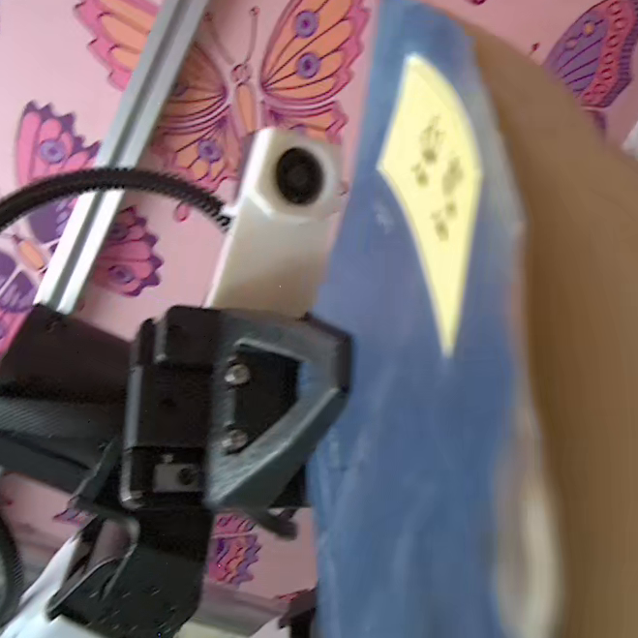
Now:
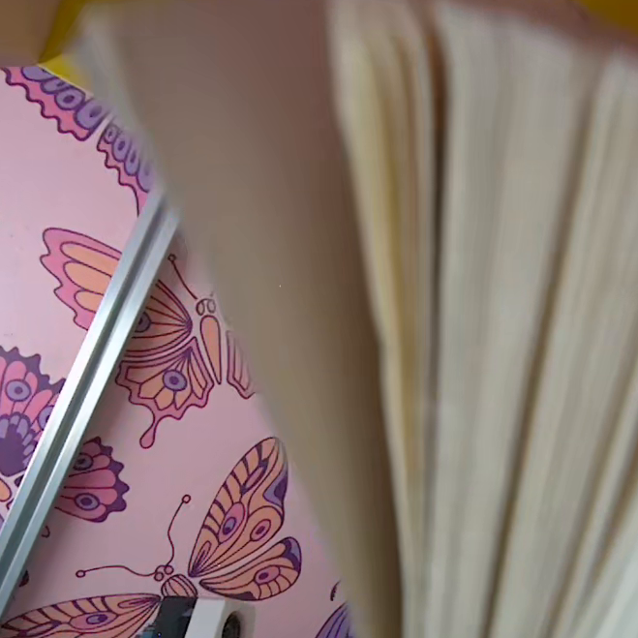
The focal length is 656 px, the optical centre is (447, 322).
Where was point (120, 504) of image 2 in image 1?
[154, 279]
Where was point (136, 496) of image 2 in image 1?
[171, 272]
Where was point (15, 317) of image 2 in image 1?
[48, 75]
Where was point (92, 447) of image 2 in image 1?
[126, 217]
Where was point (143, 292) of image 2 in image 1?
[183, 46]
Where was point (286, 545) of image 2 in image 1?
hidden
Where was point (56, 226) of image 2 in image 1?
out of view
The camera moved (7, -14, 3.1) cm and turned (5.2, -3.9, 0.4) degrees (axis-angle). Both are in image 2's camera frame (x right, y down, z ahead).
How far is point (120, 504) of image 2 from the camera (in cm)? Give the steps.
In image 1: (154, 279)
Lens distortion: small, but non-square pixels can throw off triangulation
Depth by eye ≈ 61.7 cm
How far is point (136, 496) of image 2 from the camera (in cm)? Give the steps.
In image 1: (171, 272)
Lens distortion: small, but non-square pixels can throw off triangulation
Depth by eye ≈ 61.7 cm
